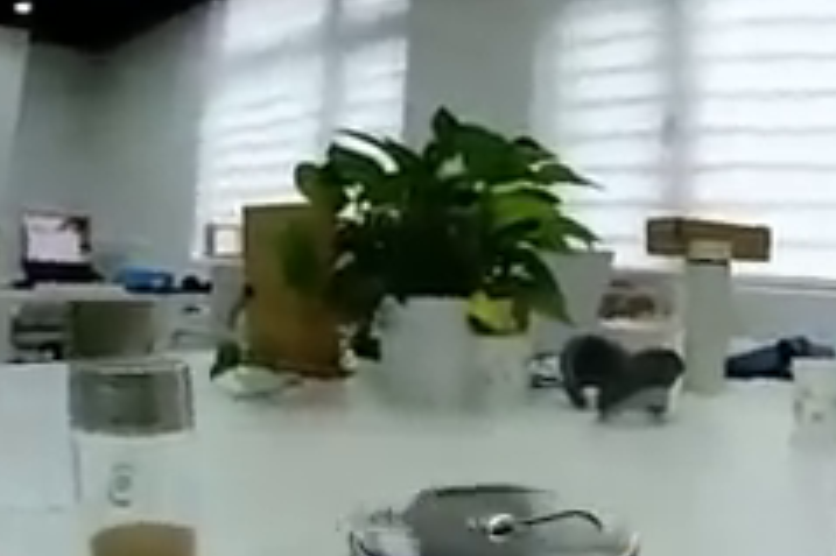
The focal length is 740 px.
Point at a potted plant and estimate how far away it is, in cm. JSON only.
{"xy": [449, 229], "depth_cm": 86.1}
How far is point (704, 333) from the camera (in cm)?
104.6
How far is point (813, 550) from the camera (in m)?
0.412
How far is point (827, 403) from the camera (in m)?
0.709
